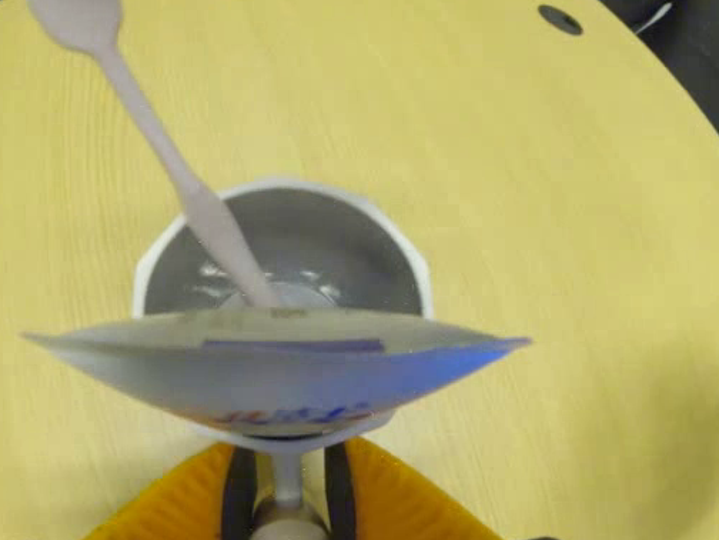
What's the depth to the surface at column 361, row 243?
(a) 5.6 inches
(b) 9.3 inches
(a)
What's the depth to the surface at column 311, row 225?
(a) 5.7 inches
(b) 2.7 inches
(a)
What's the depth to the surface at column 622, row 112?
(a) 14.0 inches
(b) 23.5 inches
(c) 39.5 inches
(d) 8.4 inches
(a)
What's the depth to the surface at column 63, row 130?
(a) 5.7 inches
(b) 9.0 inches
(b)
